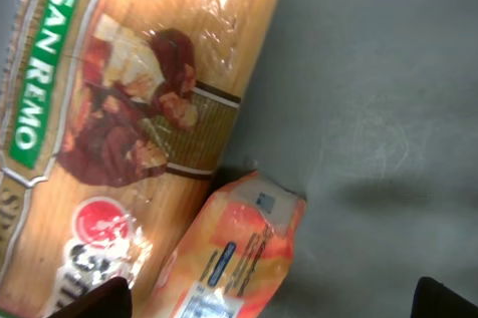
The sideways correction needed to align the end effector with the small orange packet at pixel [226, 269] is 0.011 meters left.
